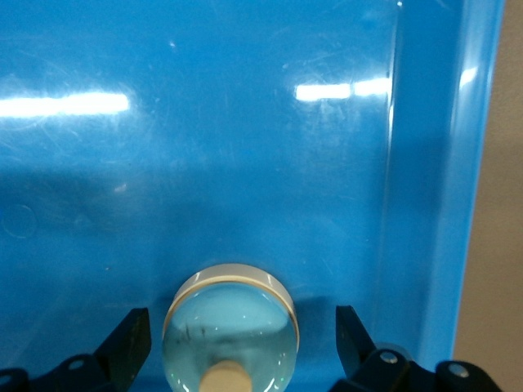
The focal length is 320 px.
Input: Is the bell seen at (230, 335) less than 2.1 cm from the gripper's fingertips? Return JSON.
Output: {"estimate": false}
